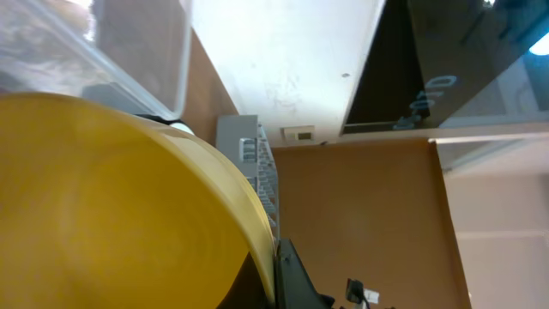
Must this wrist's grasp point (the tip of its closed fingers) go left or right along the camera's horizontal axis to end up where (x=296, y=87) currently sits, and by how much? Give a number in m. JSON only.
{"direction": "right", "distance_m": 0.063}

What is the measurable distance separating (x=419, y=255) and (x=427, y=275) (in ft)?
0.257

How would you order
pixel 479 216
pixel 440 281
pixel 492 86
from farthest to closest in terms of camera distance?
pixel 479 216
pixel 440 281
pixel 492 86

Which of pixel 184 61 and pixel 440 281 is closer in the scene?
pixel 184 61

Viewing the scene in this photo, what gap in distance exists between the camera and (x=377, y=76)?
30.88 inches

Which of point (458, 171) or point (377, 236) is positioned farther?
point (458, 171)

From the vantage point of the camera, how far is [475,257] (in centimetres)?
137.5

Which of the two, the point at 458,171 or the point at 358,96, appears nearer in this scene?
the point at 358,96

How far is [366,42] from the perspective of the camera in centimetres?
64.0

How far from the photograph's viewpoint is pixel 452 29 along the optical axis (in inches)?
24.44

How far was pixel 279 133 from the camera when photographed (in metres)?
1.120

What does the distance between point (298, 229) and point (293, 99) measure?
0.575 meters

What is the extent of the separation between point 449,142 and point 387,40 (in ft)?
2.579

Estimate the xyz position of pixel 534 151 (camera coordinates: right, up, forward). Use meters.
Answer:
(1.225, 0.019, 1.298)

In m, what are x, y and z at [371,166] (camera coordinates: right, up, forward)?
(0.424, -0.046, 1.215)

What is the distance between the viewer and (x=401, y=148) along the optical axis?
1.225 meters

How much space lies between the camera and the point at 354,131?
1142 mm

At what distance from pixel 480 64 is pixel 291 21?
56.8 centimetres

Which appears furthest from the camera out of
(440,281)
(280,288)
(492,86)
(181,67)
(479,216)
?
(479,216)

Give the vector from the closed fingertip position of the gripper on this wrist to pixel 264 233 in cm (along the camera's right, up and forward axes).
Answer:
(-0.2, 1.0, -1.3)

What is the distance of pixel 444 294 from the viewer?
1.050 metres

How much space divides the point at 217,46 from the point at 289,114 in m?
0.404

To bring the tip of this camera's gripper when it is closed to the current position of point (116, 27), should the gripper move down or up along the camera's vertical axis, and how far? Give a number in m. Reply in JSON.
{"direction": "up", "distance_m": 0.172}

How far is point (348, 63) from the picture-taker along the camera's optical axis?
712mm

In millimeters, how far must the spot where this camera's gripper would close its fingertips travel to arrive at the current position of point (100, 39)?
300

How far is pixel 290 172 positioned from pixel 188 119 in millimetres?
784

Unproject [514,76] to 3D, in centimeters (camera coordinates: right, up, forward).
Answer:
(71.6, 23.5, 82.4)
